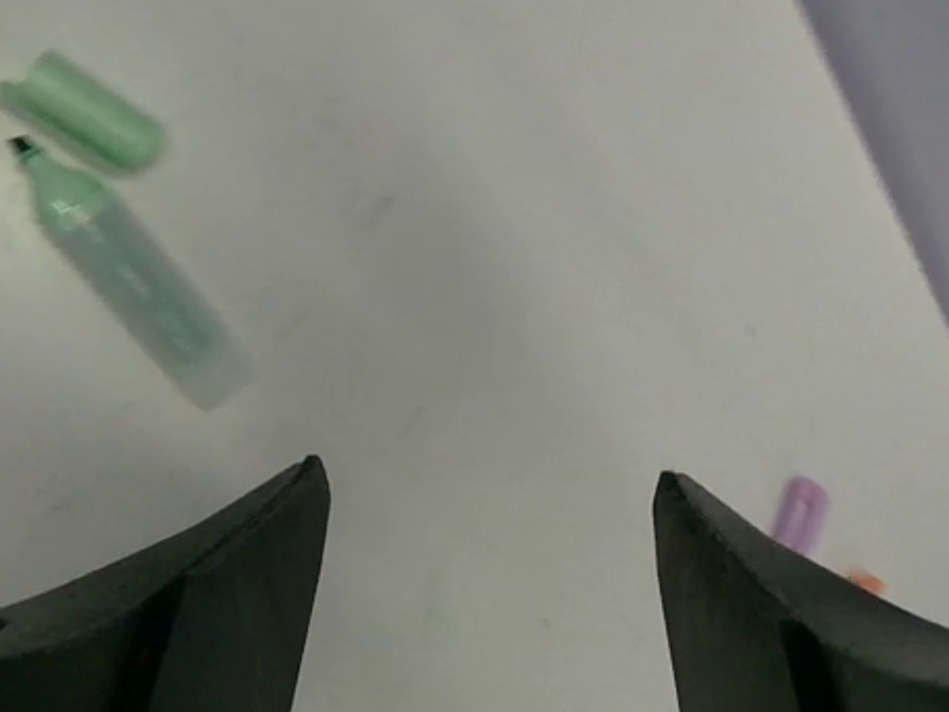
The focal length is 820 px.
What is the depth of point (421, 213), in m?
0.334
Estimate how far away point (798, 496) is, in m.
0.480
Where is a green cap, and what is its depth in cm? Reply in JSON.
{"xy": [65, 103], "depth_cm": 24.3}
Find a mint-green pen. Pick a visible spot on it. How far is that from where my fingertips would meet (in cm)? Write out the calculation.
Where the fingertips would meet: at (491, 487), depth ~ 14.9 cm
Mint-green pen: at (84, 217), depth ~ 26.1 cm
Ahead = object depth - fingertip depth = 26.1 - 14.9 = 11.2 cm
Right of the fingertips ~ -13.6 cm
Down from the fingertips ~ -7.4 cm
Straight-line distance = sqrt(ahead**2 + right**2 + down**2) = sqrt(11.2**2 + (-13.6)**2 + (-7.4)**2) = 19.1 cm
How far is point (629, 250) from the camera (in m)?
0.397
